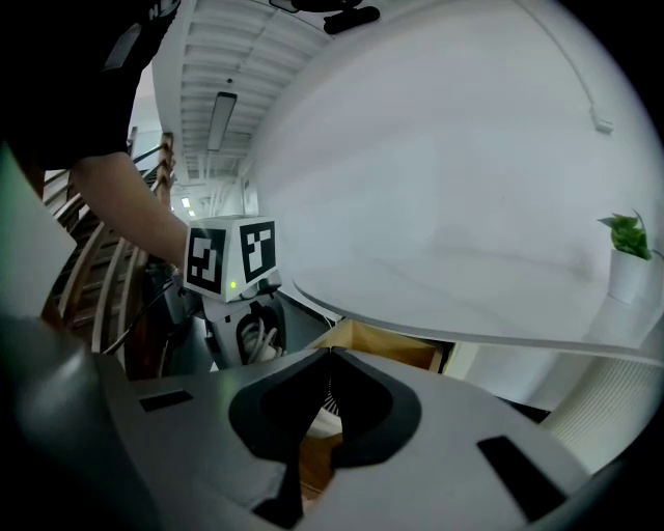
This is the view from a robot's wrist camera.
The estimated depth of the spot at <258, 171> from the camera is 86 in.
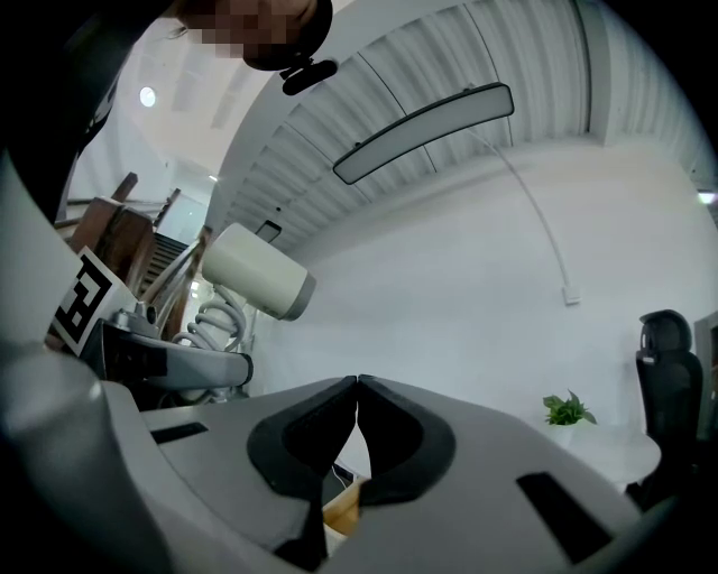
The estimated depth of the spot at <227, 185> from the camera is 57 in.
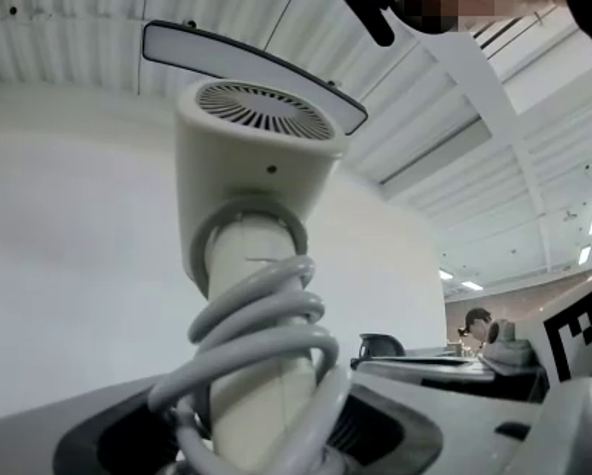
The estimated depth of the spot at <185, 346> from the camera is 35 in.
